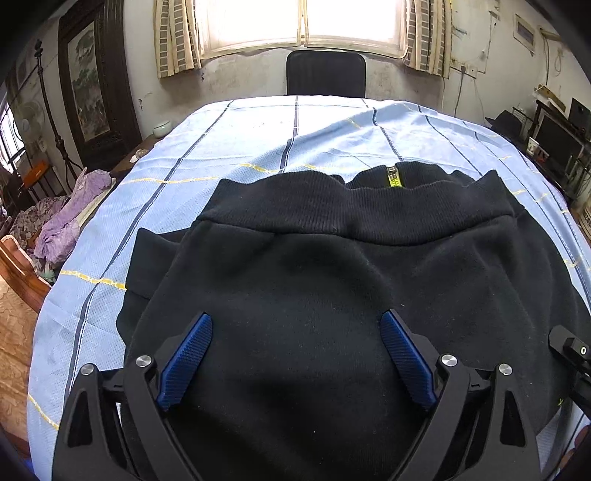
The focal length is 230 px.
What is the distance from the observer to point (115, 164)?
106.0 centimetres

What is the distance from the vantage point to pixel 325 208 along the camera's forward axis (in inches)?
5.16

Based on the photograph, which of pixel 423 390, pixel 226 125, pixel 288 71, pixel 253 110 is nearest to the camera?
pixel 423 390

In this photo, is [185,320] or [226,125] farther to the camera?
[226,125]

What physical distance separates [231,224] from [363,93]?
4.028 ft

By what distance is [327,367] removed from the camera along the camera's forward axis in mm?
88

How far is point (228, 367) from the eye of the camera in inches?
3.50

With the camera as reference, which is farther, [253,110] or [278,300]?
[253,110]

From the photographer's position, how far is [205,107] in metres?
0.448

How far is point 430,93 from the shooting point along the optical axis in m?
0.895

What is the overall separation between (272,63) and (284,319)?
129.6 centimetres

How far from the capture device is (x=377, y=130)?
1.076 feet

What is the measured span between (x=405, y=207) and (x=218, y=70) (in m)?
1.337

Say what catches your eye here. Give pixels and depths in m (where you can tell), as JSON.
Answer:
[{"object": "large black sweatshirt", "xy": [332, 274], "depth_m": 0.116}, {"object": "black chair", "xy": [326, 74], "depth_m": 0.898}, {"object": "yellow zipper", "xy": [392, 180], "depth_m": 0.146}, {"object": "monitor", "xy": [554, 137]}, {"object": "blue checked sheet", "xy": [185, 185], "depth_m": 0.232}]

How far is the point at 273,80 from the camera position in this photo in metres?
0.967

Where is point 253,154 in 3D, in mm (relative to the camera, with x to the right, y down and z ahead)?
(-55, -124, 269)

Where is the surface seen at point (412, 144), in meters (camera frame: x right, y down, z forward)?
(0.189, -0.173, 0.305)

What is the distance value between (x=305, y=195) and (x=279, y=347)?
0.290ft
